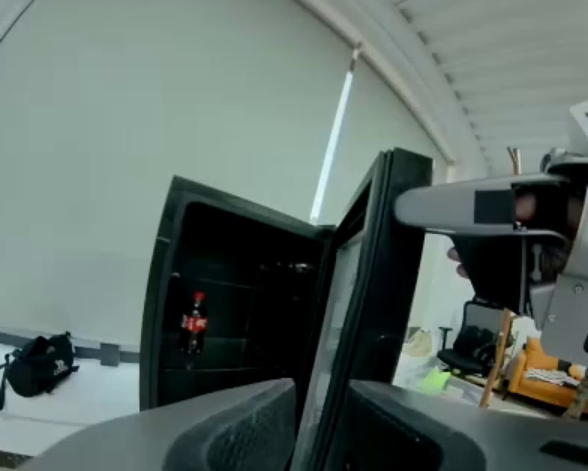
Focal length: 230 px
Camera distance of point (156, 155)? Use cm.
The camera is 82.3 centimetres from point (156, 155).
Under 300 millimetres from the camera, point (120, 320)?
No
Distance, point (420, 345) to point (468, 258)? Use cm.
Somewhere around 207.6 centimetres.
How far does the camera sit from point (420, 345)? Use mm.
Around 1697 millimetres.
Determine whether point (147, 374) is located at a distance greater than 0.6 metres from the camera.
No
